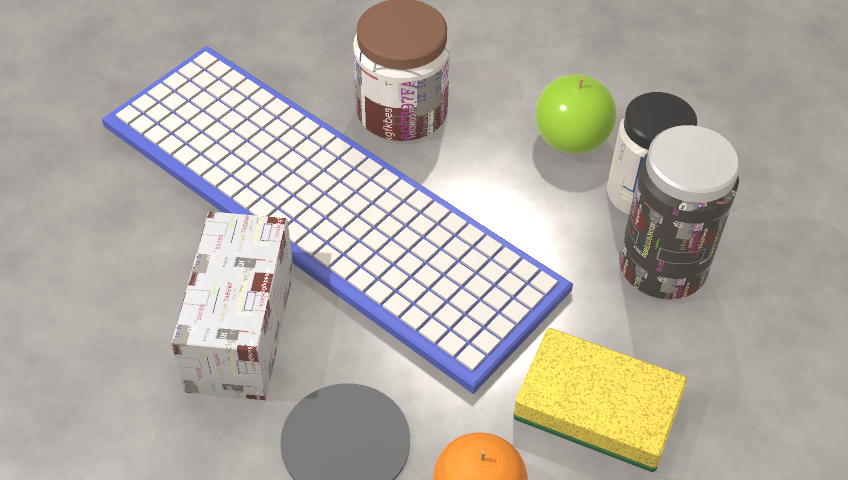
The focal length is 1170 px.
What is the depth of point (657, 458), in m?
0.85
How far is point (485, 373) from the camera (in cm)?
90.4
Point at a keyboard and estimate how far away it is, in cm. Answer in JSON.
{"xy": [345, 215], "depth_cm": 99.4}
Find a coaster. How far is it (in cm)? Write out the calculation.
Location: (345, 435)
Opposite edges: (282, 431), (409, 431)
Span in the image = 409 - 282 = 127 px
Physical span ~ 9.5 cm
Depth = focal length * physical span / span in the image = 1170 * 9.5 / 127 = 87.5 cm
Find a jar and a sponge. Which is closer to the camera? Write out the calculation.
Jar: at (401, 69), depth ~ 100.1 cm
Sponge: at (600, 399), depth ~ 87.3 cm
Comparison: 87.3 < 100.1
Closer: sponge
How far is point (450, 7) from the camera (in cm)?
118.7
